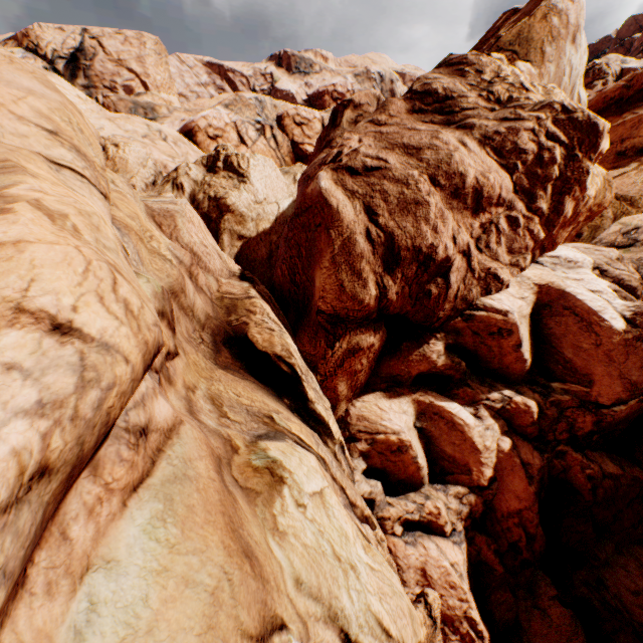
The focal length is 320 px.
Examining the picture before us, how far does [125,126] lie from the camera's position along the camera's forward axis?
31.4 metres

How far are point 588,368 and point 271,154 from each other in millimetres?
45108

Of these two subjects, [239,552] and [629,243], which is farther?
[629,243]

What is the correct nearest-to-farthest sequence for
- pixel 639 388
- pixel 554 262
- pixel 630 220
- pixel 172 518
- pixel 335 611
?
1. pixel 172 518
2. pixel 335 611
3. pixel 639 388
4. pixel 554 262
5. pixel 630 220

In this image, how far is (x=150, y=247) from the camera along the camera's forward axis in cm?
1047

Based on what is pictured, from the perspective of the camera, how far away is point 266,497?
6.11 m

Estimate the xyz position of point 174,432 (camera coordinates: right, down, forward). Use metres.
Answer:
(-2.32, 1.75, 5.08)

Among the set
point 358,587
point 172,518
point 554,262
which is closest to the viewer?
point 172,518

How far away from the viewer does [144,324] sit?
13.5 feet

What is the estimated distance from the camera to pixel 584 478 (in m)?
12.4

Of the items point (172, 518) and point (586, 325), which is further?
point (586, 325)

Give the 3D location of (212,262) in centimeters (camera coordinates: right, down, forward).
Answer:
(-517, -279, 1525)

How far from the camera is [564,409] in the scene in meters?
12.6

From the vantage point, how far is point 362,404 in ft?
46.9

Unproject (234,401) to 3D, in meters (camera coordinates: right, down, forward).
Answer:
(-2.31, 2.12, 8.53)

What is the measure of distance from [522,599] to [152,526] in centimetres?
1636

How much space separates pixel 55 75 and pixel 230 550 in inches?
1700

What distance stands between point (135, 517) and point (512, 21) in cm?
4078

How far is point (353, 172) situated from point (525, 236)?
8.43m

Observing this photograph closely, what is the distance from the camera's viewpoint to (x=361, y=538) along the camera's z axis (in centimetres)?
672

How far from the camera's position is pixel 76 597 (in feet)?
11.0

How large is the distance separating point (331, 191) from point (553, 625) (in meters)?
19.4
